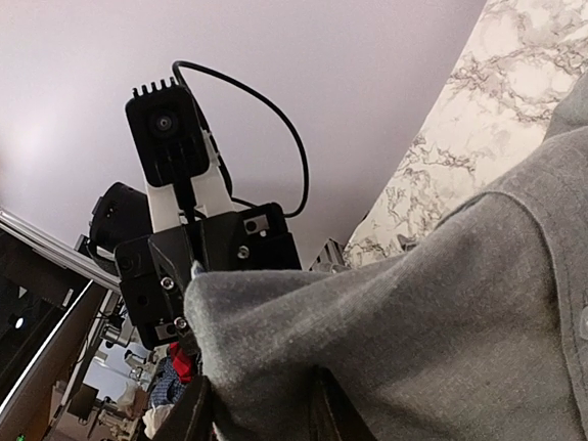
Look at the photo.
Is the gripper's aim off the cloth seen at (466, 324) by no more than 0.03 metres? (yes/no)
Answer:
no
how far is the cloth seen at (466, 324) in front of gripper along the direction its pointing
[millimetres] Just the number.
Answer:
5
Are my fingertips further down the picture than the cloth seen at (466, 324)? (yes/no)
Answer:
yes
